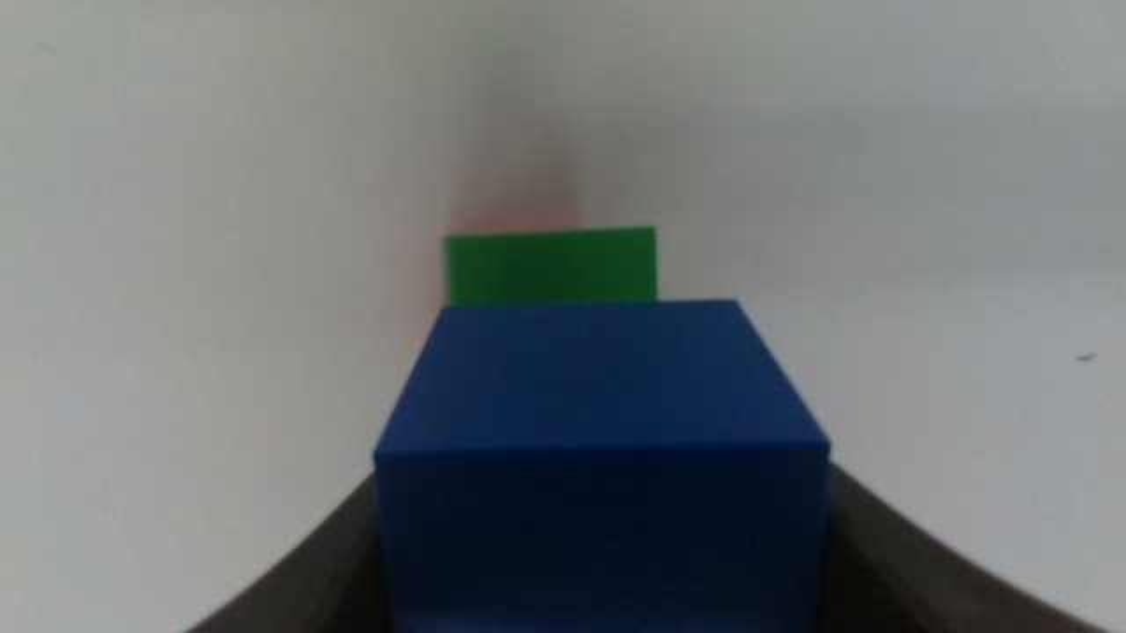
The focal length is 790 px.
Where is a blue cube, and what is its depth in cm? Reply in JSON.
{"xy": [604, 447], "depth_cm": 9.5}
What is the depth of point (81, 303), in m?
0.27
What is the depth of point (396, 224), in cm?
27.1
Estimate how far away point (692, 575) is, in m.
0.10
